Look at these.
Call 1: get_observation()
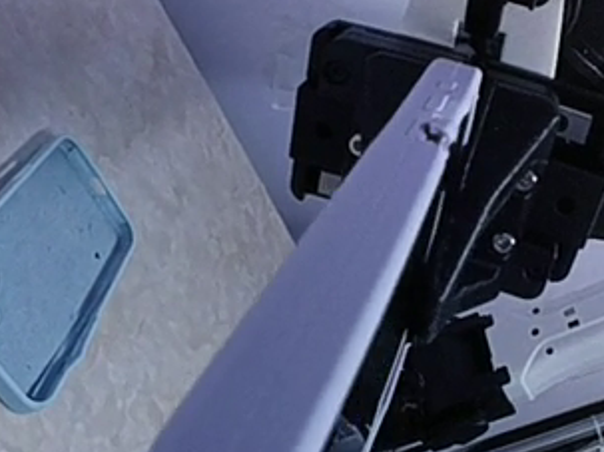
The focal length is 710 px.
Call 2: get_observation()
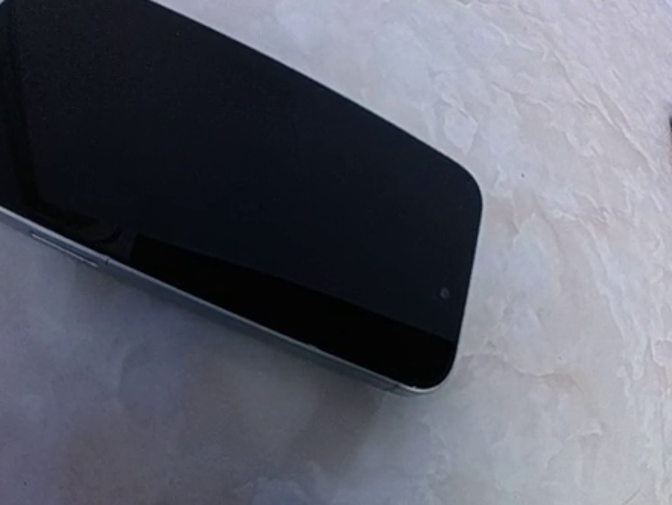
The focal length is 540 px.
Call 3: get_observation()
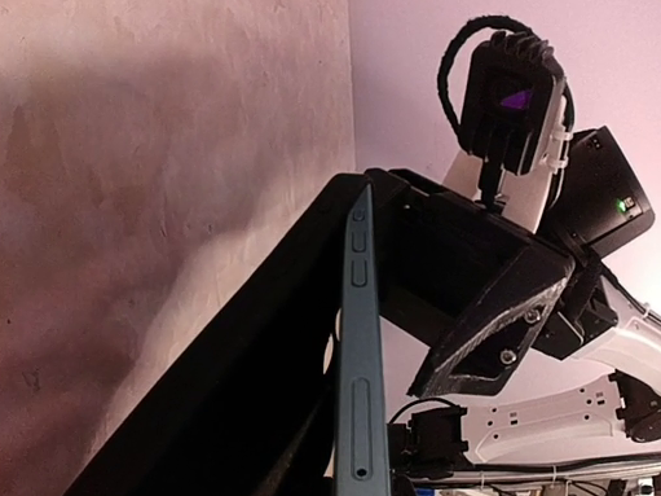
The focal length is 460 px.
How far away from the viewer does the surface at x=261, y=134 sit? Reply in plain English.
The camera depth at the surface at x=261, y=134 is 255 mm.

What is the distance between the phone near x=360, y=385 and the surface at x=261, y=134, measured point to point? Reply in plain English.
The Euclidean distance from the phone near x=360, y=385 to the surface at x=261, y=134 measures 208 mm.

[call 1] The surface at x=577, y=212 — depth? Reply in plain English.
The depth of the surface at x=577, y=212 is 208 mm.

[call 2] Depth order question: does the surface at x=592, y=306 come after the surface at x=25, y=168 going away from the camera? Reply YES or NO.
YES

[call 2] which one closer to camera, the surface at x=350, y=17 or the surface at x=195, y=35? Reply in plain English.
Between the surface at x=195, y=35 and the surface at x=350, y=17, the nearer to the camera turns out to be the surface at x=195, y=35.

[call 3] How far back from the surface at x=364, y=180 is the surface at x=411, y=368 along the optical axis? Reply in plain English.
Relative to the camera, the surface at x=411, y=368 is deeper than the surface at x=364, y=180 by 613 mm.

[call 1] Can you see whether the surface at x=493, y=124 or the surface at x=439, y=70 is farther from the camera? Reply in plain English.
Measured from the camera, the farther of the surface at x=493, y=124 and the surface at x=439, y=70 is the surface at x=493, y=124.

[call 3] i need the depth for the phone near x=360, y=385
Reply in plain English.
The phone near x=360, y=385 sits 71 mm from the camera.

